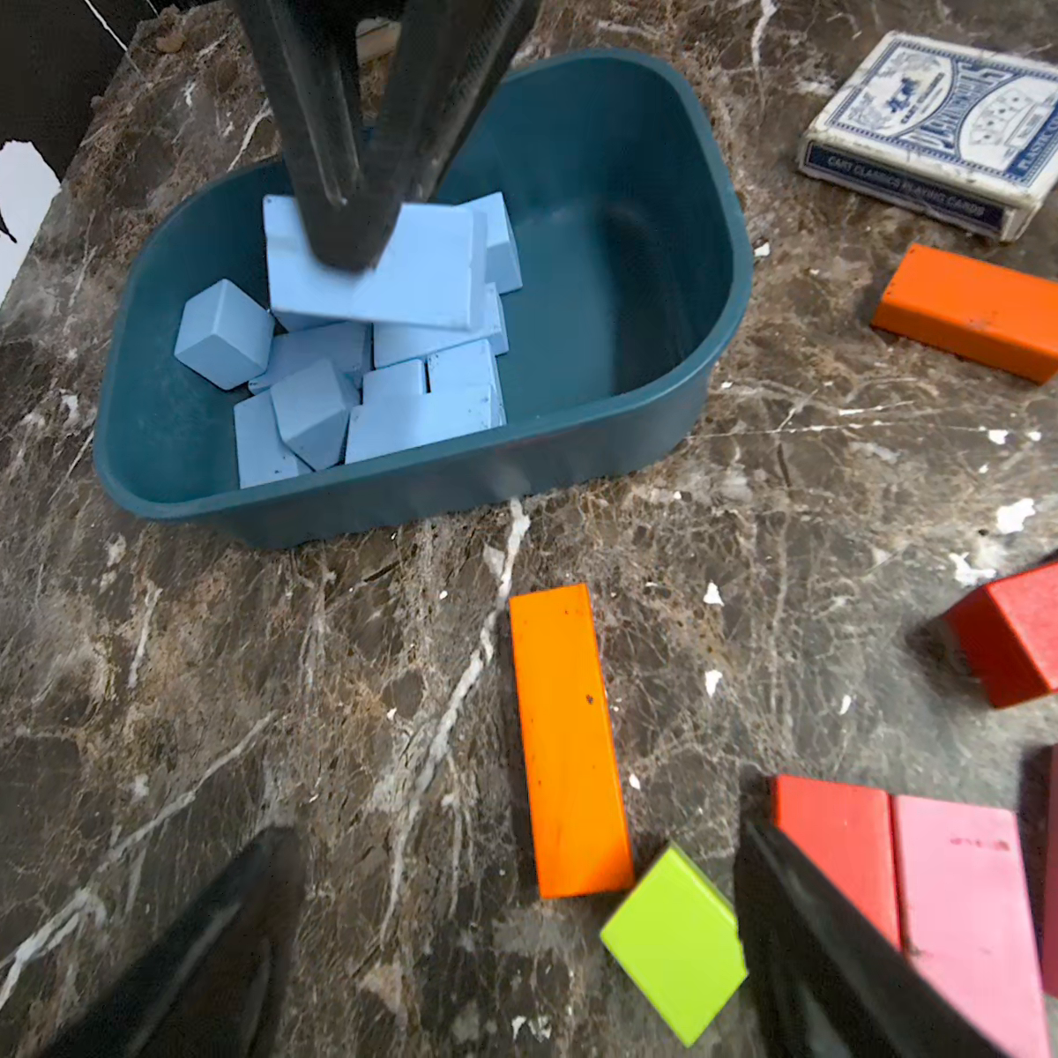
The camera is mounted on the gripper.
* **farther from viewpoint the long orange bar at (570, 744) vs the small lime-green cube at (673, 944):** The long orange bar.
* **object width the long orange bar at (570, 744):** 3.0 cm.
